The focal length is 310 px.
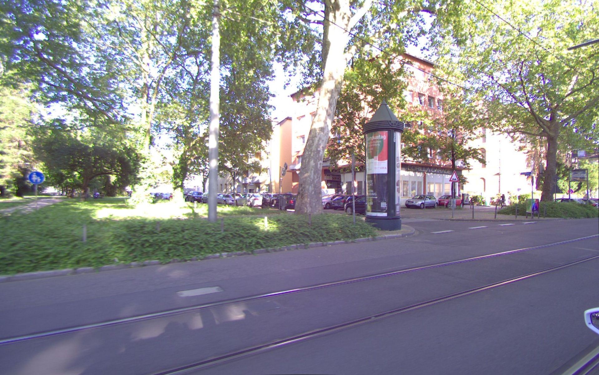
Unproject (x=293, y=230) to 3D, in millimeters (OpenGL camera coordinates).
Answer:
(-262, -1216, -9580)

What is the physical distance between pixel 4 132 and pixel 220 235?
42.6 metres

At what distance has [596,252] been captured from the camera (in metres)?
8.15

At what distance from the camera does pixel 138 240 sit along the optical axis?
726cm

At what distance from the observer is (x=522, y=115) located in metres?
26.8

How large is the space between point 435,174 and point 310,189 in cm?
2959

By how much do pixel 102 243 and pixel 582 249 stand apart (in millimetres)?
12400

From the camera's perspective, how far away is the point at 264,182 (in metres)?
54.4

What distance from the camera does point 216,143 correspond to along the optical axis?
9975mm

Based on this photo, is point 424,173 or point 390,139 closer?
point 390,139

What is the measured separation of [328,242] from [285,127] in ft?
151

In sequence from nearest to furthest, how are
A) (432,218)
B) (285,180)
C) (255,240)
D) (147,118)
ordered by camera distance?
(255,240) → (432,218) → (147,118) → (285,180)

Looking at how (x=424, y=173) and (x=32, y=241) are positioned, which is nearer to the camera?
(x=32, y=241)

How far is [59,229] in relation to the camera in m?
7.36

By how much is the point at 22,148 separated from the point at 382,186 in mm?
44495

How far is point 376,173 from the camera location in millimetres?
12805

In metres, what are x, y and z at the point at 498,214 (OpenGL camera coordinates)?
(13.45, -1.60, -21.03)

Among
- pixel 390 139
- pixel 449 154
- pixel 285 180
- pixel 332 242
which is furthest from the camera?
pixel 285 180

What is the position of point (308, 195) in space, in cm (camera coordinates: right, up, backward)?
(26, -22, -1203)

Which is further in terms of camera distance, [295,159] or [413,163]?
[295,159]

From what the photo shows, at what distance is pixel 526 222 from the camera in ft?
52.4

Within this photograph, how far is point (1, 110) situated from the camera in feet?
123

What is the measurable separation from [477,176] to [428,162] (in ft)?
63.6
